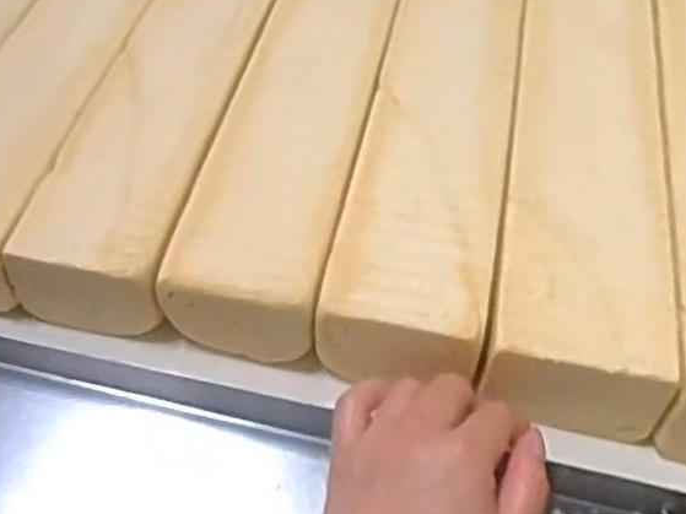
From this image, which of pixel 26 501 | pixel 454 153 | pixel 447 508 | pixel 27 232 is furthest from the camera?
pixel 454 153

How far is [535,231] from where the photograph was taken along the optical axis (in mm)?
452

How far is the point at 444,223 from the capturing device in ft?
1.474

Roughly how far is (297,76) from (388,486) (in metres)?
0.262

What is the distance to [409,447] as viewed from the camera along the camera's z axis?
36.6 centimetres

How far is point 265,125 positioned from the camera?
49.9 centimetres

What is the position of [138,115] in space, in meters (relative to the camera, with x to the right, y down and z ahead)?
(-0.117, -0.081, 0.500)

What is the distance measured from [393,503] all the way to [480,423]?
0.049 m

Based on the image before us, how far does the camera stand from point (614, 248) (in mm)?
447

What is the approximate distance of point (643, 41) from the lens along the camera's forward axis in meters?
0.564

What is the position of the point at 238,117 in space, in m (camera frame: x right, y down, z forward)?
(-0.060, -0.080, 0.504)

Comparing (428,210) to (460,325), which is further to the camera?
(428,210)

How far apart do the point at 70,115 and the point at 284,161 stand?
5.06 inches

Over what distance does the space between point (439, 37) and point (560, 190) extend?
0.141 meters

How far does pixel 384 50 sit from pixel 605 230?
0.177 metres

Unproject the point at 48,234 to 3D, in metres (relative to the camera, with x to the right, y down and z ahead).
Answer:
(-0.148, -0.011, 0.437)

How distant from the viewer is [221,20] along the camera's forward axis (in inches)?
22.11

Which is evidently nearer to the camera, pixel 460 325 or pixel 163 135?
pixel 460 325

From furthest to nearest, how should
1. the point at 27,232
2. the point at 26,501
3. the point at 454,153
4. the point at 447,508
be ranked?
the point at 454,153
the point at 27,232
the point at 26,501
the point at 447,508

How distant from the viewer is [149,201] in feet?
1.496

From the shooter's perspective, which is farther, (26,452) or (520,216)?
(520,216)

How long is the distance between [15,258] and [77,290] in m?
0.035

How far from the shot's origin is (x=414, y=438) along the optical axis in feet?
1.209
